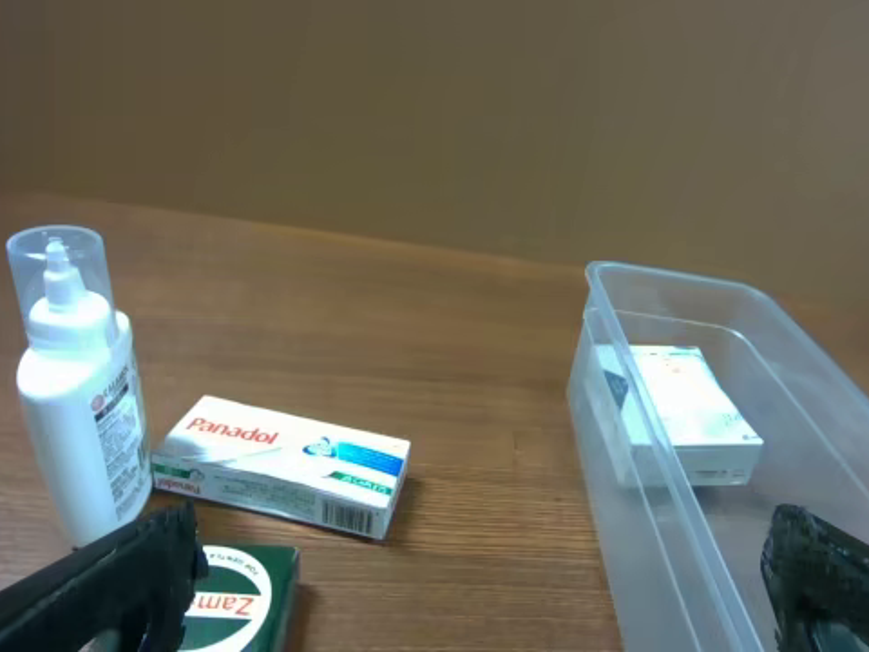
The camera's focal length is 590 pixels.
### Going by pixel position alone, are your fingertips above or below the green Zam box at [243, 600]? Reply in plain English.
The fingertips appear above the green Zam box at [243, 600] in the camera image.

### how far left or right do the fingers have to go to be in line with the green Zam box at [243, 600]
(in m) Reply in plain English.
Something like 0.093 m to the left.

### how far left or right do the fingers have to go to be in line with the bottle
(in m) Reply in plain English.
Something like 0.154 m to the left.

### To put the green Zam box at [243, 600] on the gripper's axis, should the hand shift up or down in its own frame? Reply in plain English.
You'd move down.

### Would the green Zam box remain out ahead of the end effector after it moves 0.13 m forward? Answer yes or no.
no

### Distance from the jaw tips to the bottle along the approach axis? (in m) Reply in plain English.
That'd be 0.118 m.

